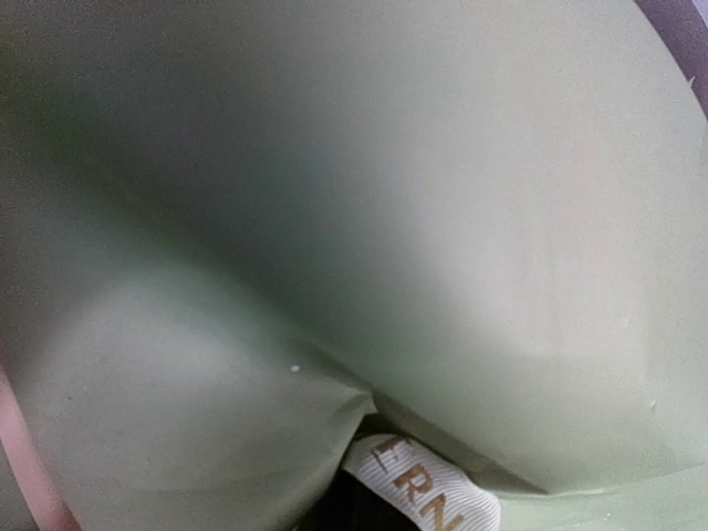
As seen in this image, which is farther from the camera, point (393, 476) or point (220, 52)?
point (393, 476)

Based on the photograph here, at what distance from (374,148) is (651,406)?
106 millimetres

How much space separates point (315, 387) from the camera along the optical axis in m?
0.074

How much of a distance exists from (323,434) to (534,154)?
7.0 centimetres

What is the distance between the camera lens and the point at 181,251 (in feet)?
0.202

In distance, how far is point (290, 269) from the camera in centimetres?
6.6

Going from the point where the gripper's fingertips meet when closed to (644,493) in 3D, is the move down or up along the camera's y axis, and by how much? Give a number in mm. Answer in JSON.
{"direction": "down", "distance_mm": 27}

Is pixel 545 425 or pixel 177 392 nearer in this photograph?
pixel 177 392

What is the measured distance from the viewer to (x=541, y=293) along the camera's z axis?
2.90 inches

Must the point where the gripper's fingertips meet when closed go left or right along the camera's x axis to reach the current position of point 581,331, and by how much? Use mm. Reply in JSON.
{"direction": "right", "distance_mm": 51}

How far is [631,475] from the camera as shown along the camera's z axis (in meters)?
0.092

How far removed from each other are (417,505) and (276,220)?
6.3 centimetres

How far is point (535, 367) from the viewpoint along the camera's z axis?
3.10 inches

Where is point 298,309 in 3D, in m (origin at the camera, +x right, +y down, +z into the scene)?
(-0.012, 0.006, 0.068)

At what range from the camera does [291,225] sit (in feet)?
0.208

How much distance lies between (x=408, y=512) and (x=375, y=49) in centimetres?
8.7

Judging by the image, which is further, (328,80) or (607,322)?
(607,322)

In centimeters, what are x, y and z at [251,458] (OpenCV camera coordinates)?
(-2.2, 3.6, 6.5)

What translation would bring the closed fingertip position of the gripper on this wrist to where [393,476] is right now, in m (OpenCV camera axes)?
(0.005, -0.010, -0.020)

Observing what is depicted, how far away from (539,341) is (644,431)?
0.196ft

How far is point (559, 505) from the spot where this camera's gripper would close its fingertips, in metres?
0.069

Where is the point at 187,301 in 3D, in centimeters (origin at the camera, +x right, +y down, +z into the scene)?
(-3.2, 0.5, 6.3)

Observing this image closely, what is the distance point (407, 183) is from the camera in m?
0.063

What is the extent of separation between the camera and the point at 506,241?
69mm
